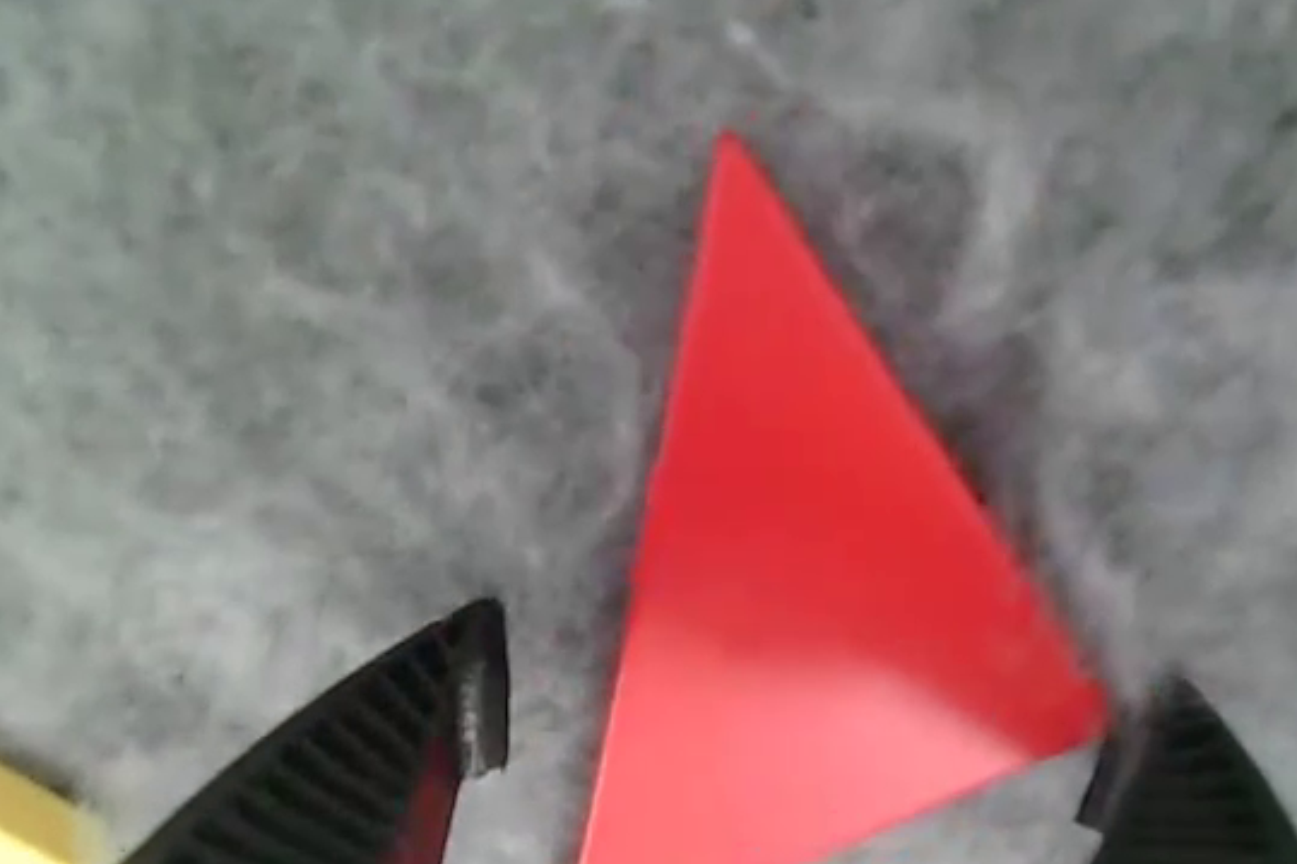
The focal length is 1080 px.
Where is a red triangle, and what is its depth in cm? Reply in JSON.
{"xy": [843, 658], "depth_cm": 11.0}
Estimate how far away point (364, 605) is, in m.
0.124
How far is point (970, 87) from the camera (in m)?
0.093
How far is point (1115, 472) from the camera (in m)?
0.104
